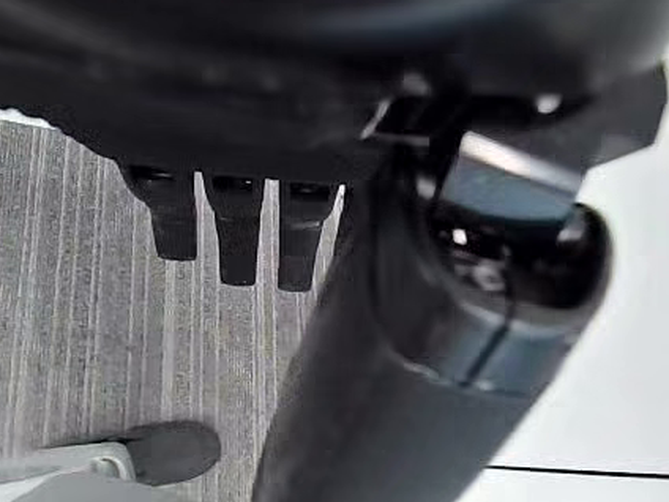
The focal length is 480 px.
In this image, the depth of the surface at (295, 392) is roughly 7.2 centimetres.
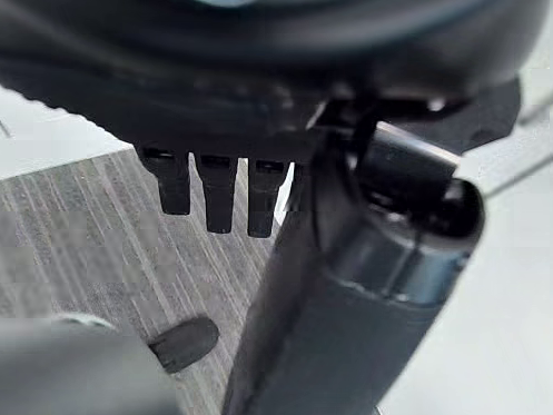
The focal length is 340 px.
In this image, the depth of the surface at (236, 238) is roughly 72.9 centimetres.
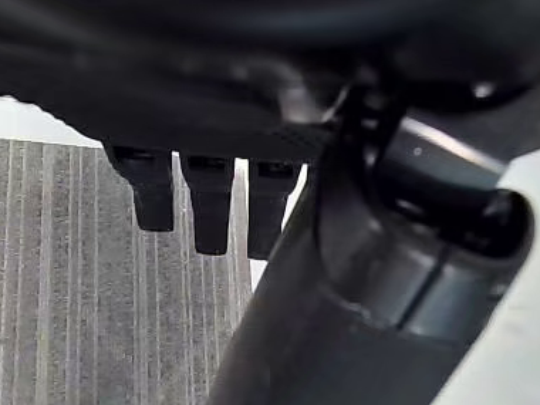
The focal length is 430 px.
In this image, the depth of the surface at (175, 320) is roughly 63.7 centimetres.
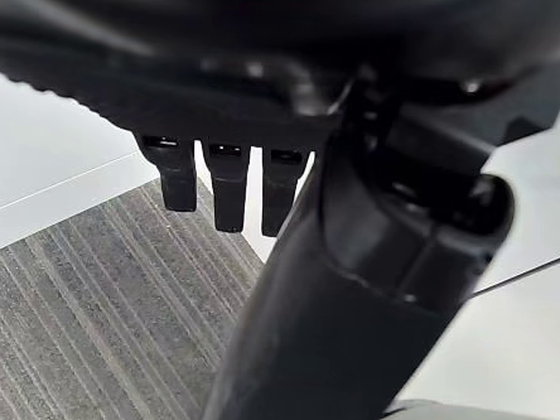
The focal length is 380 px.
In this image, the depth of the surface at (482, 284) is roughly 28.5 centimetres.
